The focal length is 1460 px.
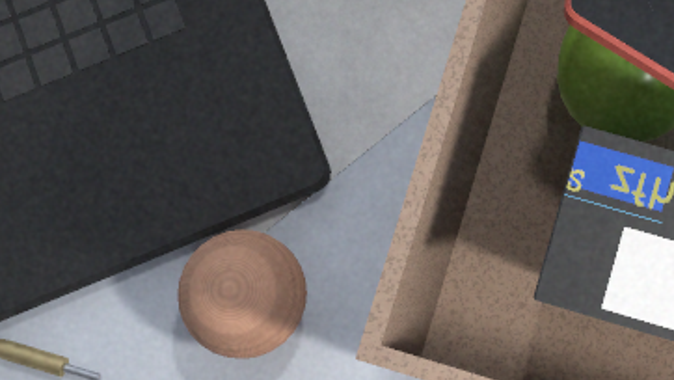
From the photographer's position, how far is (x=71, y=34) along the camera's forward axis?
2.316 ft

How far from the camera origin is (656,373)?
65.5 centimetres

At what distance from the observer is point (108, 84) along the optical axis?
70.0cm

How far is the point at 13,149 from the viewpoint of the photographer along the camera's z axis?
2.299ft

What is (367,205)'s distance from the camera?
2.255 feet

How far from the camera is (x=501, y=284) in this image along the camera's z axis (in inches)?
26.39
